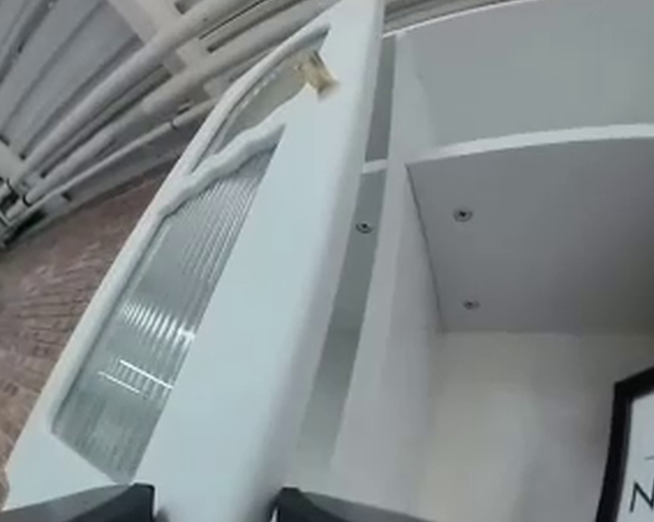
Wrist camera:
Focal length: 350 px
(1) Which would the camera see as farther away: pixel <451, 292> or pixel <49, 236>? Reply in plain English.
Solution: My answer is pixel <49, 236>.
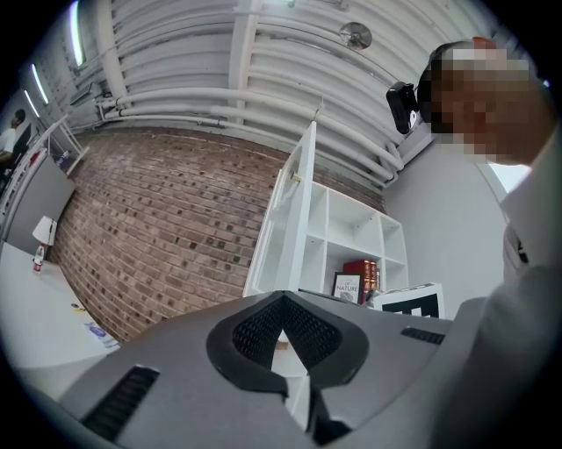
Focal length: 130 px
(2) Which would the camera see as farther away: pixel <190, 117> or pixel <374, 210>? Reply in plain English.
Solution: My answer is pixel <190, 117>.
